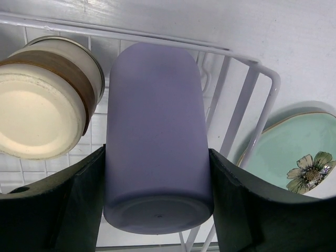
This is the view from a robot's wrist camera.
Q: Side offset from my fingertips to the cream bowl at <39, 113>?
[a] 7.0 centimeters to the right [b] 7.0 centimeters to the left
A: b
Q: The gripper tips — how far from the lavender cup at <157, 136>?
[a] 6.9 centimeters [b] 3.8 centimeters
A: b
